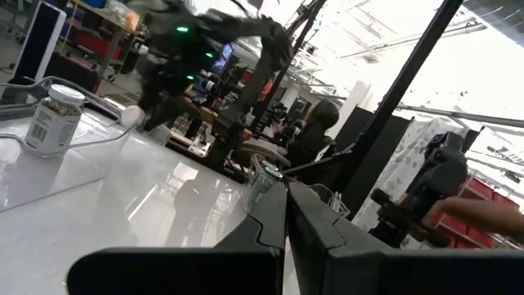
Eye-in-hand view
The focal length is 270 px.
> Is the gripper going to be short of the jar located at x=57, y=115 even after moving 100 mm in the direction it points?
yep
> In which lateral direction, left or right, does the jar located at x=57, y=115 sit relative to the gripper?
left
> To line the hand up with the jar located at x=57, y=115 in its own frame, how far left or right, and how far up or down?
330 mm left; 32 mm down
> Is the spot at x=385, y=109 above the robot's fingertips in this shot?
yep
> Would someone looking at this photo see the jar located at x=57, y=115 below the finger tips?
nope
